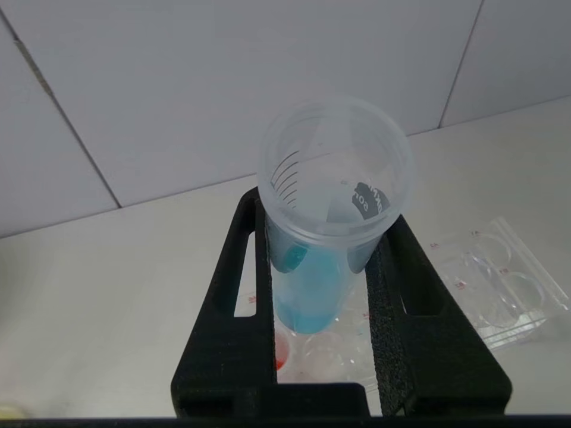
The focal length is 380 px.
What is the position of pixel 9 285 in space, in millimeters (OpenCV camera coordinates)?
(-281, 72, 386)

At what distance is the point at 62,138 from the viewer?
0.344 metres

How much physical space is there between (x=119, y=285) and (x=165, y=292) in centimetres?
4.9

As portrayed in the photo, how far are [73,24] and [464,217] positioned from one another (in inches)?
15.74

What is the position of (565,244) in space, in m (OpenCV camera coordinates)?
(0.283, 0.030, 0.386)

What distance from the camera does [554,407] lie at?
30.0 centimetres

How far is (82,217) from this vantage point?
0.429m

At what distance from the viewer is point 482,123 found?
0.499m

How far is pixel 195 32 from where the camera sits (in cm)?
31.0

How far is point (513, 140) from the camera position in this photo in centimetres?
47.9

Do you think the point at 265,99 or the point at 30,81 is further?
the point at 265,99

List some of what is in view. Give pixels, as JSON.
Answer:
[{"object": "blue-pigment test tube", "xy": [323, 238]}]

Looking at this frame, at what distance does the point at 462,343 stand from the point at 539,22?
474mm

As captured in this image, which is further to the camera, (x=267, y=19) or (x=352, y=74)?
(x=352, y=74)

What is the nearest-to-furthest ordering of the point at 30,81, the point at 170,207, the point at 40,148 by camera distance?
the point at 30,81
the point at 40,148
the point at 170,207

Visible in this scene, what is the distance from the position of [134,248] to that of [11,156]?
0.140 meters

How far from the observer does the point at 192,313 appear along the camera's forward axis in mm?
360

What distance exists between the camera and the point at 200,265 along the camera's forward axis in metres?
0.391
